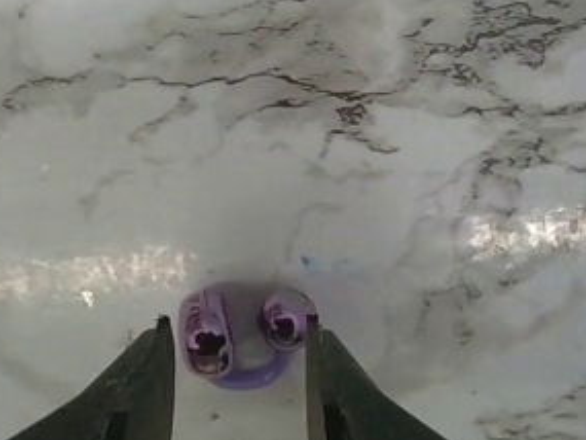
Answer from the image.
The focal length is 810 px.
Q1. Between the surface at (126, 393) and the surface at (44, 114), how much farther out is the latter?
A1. 5.9 cm

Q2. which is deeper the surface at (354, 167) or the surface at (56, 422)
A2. the surface at (354, 167)

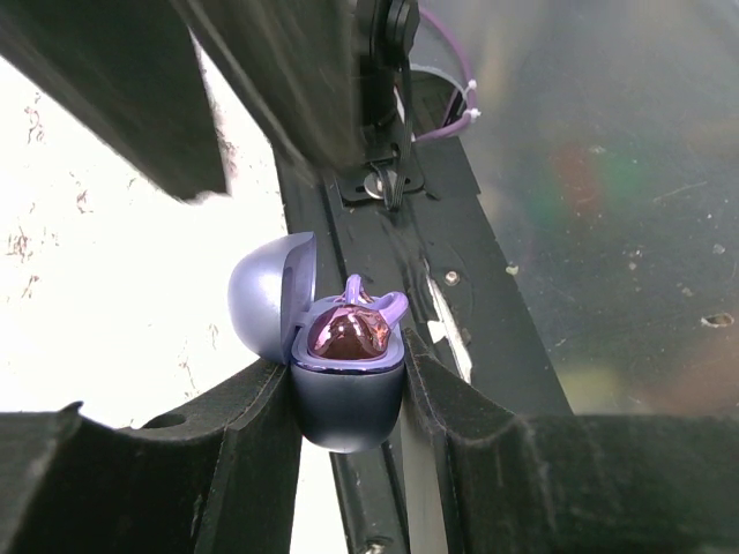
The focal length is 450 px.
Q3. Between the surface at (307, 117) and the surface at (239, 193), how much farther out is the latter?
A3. 31.0 cm

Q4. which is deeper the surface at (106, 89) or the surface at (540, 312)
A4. the surface at (540, 312)

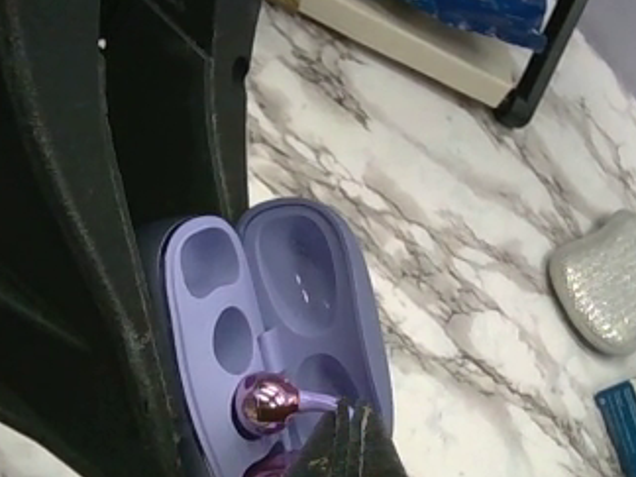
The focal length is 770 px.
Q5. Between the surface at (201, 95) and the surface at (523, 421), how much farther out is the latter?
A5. 31.0 cm

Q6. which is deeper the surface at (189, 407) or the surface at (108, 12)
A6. the surface at (108, 12)

